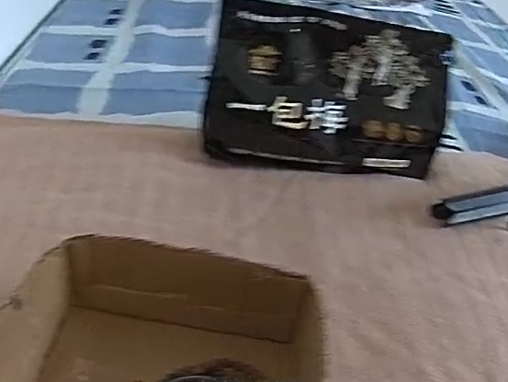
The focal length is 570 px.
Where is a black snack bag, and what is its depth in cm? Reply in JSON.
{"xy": [305, 86], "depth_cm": 50.1}
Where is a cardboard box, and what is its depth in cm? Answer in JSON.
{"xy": [101, 318], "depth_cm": 36.6}
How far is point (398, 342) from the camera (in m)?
0.393
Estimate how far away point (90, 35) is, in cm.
80.3
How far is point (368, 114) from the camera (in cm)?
51.9
